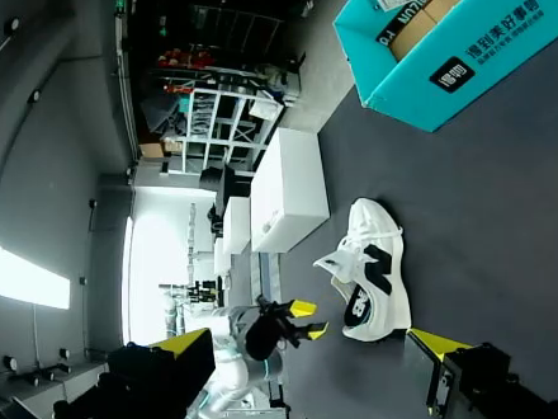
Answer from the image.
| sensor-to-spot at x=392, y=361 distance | 43.8cm. |
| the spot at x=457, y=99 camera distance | 32.4cm. |
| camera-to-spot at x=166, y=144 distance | 457.4cm. |
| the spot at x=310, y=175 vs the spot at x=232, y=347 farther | The spot at x=310, y=175. |
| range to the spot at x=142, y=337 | 404.1cm. |
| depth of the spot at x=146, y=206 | 498.7cm. |
